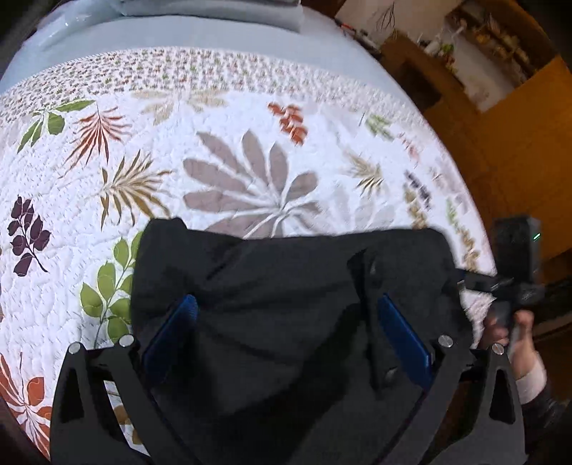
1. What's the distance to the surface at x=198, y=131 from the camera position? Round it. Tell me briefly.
Estimated at 0.23 metres.
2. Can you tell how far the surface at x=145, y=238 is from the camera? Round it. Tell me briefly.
About 0.14 metres.
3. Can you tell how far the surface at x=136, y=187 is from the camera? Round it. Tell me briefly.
Approximately 0.17 metres.
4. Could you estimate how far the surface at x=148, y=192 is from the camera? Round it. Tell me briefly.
That's 0.18 metres.
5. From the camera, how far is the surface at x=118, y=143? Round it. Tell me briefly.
Maybe 0.17 metres.
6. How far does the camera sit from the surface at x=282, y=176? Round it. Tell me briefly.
Roughly 0.25 metres.
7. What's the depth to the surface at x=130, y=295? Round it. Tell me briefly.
Roughly 0.13 metres from the viewpoint.
